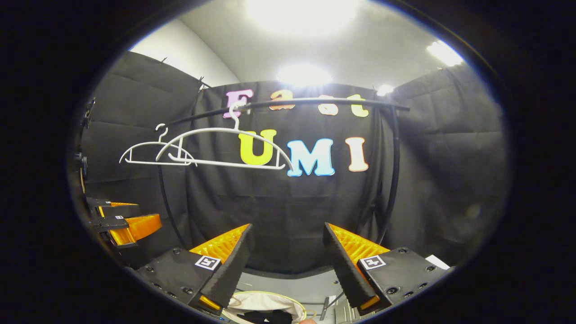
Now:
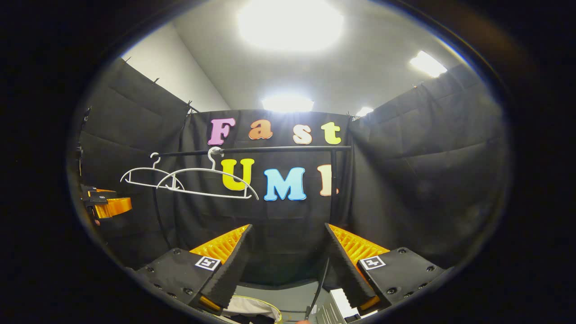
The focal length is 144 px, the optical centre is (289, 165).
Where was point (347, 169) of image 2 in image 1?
[376, 144]
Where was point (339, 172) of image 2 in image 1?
[368, 146]
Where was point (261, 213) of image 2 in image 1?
[284, 191]
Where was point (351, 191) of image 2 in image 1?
[380, 167]
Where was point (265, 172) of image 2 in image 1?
[289, 144]
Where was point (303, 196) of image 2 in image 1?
[331, 171]
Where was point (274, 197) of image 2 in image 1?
[299, 172]
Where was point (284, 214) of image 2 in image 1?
[310, 192]
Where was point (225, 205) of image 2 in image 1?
[243, 184]
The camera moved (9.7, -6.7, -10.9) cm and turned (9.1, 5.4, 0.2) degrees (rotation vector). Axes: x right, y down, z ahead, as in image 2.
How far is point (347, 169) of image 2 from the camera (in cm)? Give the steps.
Same point in image 1: (376, 144)
Lens distortion: too large to triangulate
Depth ≈ 118.6 cm
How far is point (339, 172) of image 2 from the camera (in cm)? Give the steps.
Same point in image 1: (368, 146)
Lens distortion: too large to triangulate
Depth ≈ 118.9 cm
